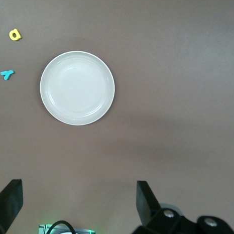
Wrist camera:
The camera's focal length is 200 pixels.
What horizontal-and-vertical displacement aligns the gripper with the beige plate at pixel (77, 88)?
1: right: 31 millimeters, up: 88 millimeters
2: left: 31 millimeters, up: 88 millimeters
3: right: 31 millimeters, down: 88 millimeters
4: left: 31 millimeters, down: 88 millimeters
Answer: 2: left: 31 millimeters, up: 88 millimeters
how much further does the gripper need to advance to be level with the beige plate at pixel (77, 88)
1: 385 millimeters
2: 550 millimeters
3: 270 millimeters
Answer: 1: 385 millimeters
